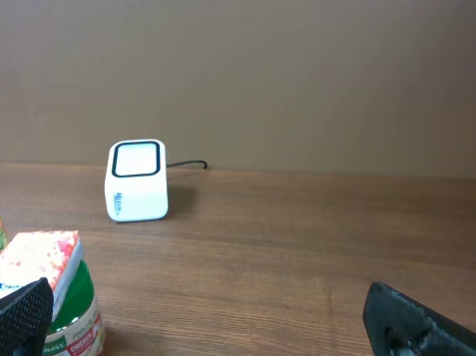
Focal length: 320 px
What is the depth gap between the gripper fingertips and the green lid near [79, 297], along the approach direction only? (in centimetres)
Something like 11.4 centimetres.
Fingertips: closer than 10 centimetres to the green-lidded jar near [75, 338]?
No
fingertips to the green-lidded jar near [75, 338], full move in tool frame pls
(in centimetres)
Move 10.2 centimetres to the left, 14.1 centimetres down and 9.9 centimetres forward.
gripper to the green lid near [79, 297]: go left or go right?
My answer: left.
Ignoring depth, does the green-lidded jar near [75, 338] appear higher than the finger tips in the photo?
No.
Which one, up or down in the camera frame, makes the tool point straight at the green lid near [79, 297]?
Shift down.
